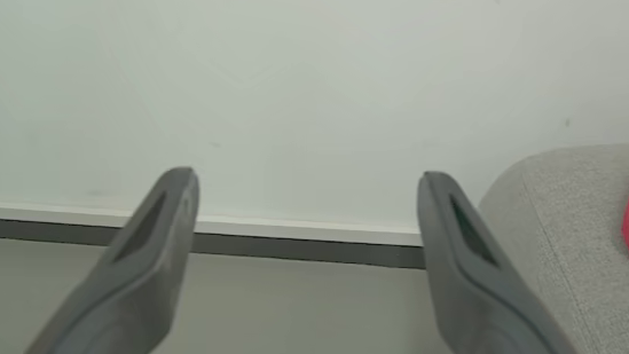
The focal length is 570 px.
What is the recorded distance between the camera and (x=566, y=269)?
36.9 cm

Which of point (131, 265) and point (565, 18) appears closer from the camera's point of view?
point (131, 265)

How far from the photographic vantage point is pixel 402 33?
693mm

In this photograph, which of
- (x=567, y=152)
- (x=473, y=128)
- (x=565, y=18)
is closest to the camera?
(x=567, y=152)

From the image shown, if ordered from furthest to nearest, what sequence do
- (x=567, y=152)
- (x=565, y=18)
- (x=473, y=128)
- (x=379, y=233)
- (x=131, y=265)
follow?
(x=379, y=233) → (x=473, y=128) → (x=565, y=18) → (x=567, y=152) → (x=131, y=265)

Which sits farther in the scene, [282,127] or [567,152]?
[282,127]

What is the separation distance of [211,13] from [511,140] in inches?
16.85

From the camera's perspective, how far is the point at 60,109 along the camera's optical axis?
0.80 m

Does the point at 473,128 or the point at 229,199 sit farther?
the point at 229,199

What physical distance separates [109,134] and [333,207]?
34.5 cm

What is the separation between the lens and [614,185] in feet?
1.37

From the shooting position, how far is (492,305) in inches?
3.10

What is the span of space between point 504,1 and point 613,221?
0.37 metres

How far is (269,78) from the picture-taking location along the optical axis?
743 mm

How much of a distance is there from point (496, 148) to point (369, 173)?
0.579 ft

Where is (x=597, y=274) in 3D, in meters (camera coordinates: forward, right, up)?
(0.352, 0.177, -0.061)

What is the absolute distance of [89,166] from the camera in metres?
0.85

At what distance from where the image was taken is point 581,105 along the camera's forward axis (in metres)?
0.71

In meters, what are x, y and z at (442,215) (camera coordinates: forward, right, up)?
(0.096, 0.022, -0.007)

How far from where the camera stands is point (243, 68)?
74.0 centimetres

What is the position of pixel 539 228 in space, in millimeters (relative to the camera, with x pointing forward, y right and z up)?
(415, 166, -38)

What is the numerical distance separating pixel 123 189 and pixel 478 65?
548 mm

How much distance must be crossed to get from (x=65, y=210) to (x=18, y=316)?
0.583 feet
